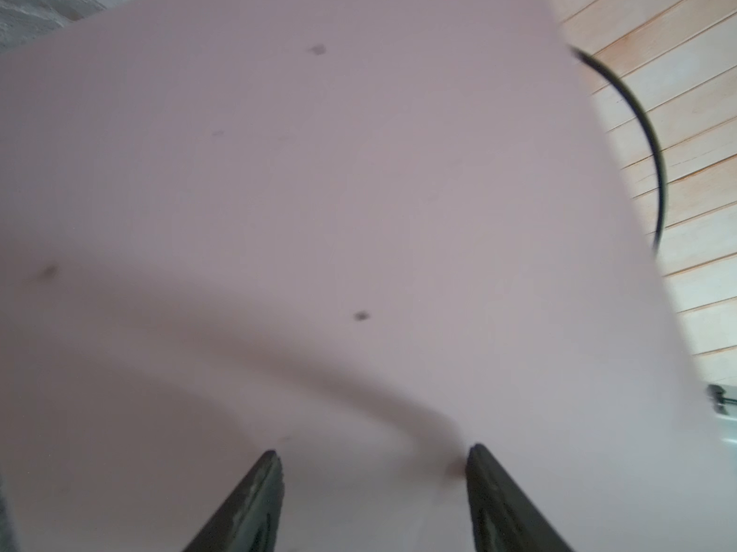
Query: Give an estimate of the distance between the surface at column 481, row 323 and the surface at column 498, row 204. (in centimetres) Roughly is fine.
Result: 4
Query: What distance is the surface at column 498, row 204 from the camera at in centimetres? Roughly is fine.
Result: 11
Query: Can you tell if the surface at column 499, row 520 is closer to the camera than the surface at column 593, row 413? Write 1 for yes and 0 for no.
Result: 1
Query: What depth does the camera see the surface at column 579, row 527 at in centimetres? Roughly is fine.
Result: 10
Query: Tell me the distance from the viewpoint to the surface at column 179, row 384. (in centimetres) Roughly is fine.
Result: 11
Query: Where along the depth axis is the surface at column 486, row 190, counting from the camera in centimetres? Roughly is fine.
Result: 11
